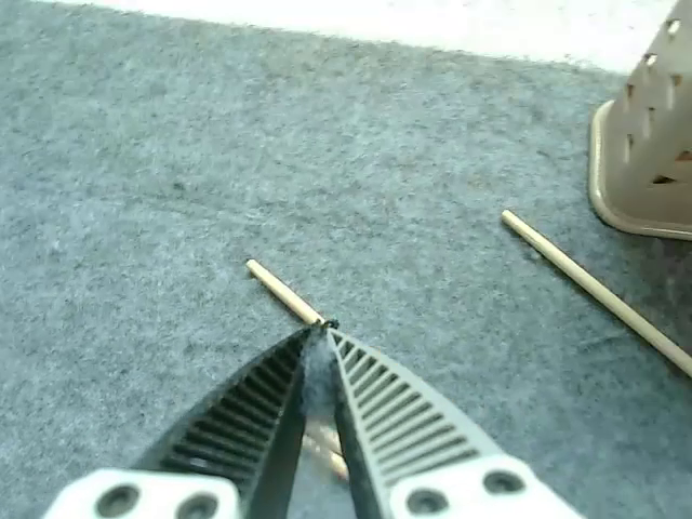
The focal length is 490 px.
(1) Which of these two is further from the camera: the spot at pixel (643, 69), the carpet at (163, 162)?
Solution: the carpet at (163, 162)
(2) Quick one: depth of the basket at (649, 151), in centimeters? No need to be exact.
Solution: 18 centimeters
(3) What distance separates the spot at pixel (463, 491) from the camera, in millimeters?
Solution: 70 millimeters
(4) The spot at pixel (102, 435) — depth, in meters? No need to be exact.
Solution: 0.19 meters
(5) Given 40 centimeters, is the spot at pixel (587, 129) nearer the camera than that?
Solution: yes
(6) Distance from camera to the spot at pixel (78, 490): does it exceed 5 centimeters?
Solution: yes
